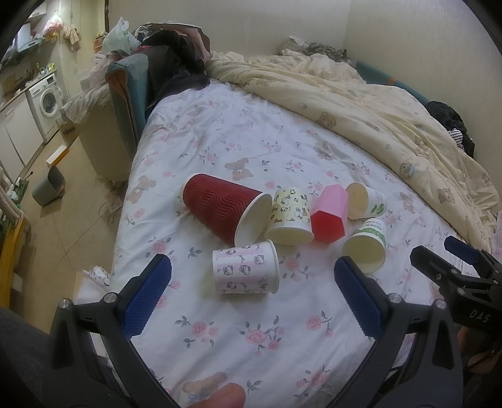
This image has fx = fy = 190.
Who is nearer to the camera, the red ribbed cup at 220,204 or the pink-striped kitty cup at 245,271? The pink-striped kitty cup
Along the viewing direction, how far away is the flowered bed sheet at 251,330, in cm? ~20.2 centimetres
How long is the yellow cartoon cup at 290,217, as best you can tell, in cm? ~8.8 centimetres
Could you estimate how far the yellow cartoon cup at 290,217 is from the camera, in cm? ~25.4 centimetres
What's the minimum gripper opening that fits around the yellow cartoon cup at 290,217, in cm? ~5.7 centimetres
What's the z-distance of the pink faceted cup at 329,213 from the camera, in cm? ~27.2 centimetres
